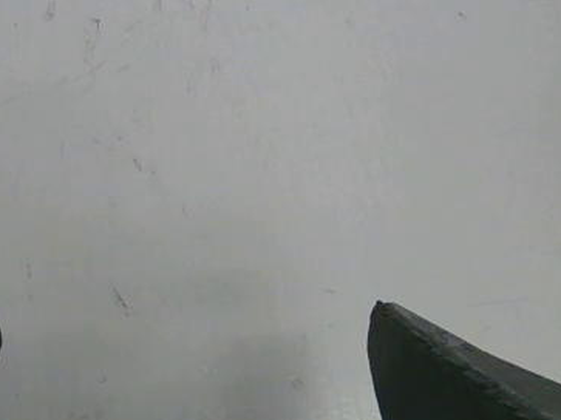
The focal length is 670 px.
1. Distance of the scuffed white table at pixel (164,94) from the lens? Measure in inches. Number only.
8.9
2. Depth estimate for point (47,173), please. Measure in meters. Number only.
0.210
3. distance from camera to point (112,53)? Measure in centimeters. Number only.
23.0
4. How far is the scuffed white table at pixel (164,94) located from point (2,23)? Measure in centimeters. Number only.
6.4
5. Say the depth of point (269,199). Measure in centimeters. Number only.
22.0
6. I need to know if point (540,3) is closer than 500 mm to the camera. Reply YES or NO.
YES
